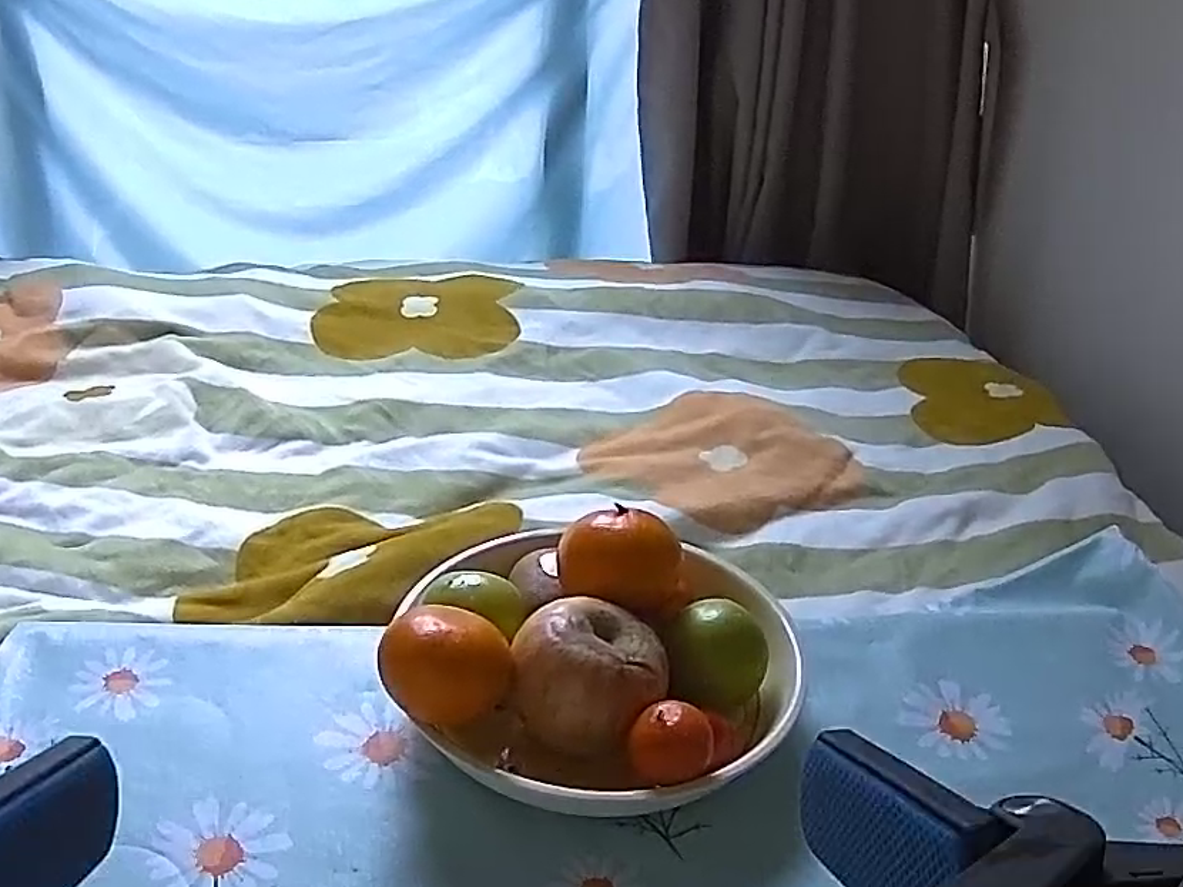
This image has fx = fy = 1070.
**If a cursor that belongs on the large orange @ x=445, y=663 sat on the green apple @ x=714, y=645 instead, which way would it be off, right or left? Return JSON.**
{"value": "right"}

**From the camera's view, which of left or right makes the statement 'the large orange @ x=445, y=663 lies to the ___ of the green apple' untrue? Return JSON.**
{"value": "right"}

